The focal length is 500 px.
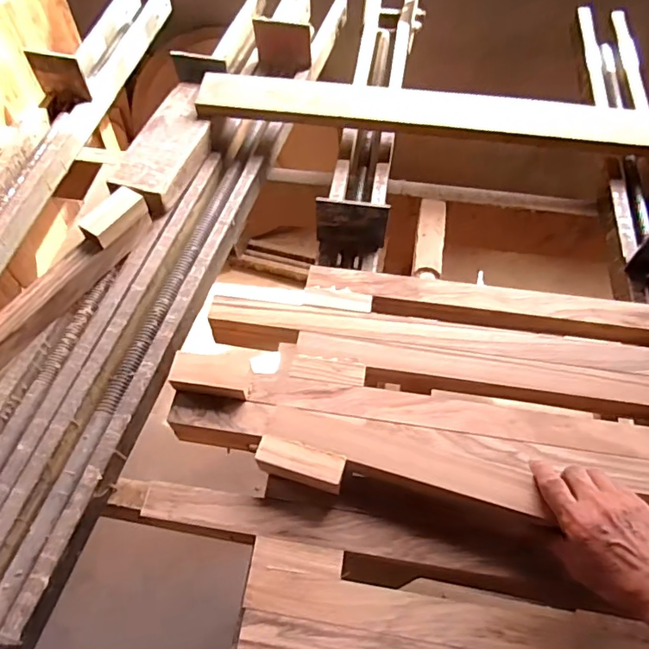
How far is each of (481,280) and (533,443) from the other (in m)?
1.242

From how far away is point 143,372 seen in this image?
73.1cm

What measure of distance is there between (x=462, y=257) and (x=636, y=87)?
0.917 metres

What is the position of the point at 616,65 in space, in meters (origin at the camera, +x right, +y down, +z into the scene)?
(0.662, -0.586, 1.188)

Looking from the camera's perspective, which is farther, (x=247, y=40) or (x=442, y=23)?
(x=442, y=23)

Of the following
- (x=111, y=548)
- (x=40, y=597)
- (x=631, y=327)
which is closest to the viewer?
(x=40, y=597)

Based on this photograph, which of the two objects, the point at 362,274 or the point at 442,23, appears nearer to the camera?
the point at 362,274

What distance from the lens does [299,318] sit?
0.717m

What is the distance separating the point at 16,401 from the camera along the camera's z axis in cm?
72.8

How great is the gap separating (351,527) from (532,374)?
317 mm

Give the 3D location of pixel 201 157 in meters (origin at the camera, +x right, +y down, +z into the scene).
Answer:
(-0.234, -0.315, 0.965)

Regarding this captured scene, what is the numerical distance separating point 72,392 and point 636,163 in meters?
1.080

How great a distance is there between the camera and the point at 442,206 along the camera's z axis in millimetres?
995

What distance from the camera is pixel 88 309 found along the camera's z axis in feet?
2.670

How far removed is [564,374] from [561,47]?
1.430 metres

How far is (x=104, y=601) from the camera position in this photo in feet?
4.427

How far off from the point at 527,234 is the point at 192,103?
708 mm

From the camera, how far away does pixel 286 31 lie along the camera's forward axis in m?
1.117

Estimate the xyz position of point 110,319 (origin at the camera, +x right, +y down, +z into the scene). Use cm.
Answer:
(-33.7, -0.7, 78.3)

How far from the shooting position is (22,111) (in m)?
1.132

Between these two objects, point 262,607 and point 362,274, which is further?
point 362,274

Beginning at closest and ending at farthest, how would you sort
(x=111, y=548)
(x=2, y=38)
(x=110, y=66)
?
(x=2, y=38), (x=110, y=66), (x=111, y=548)

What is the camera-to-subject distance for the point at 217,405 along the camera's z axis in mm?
651
